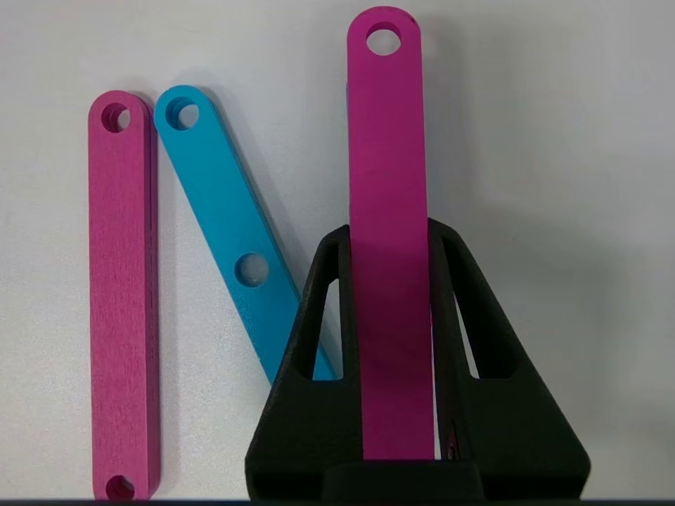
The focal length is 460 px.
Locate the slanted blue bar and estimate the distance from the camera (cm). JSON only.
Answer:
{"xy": [219, 210], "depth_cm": 13.6}

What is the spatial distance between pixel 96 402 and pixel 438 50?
147 mm

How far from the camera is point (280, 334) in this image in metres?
0.134

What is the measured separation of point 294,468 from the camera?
0.230 feet

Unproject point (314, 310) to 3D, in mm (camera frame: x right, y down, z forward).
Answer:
(-5, 13, 105)

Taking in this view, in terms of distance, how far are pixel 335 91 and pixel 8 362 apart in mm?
136

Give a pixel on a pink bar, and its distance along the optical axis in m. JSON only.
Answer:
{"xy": [384, 140], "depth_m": 0.118}

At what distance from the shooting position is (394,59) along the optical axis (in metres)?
0.119

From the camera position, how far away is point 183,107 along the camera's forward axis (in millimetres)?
143

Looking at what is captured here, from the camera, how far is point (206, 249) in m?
0.143

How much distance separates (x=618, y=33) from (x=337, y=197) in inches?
3.71

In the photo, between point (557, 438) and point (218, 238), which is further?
point (218, 238)

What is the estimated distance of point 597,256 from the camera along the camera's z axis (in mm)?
129

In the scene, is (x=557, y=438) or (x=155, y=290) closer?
(x=557, y=438)

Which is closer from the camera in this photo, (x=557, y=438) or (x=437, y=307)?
(x=557, y=438)

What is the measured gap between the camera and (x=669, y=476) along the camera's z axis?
12.6cm

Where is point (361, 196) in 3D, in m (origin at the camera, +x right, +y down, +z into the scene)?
(0.006, -0.015, 0.119)

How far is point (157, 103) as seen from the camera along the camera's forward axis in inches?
5.41

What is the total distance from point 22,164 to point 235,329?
8.7 centimetres
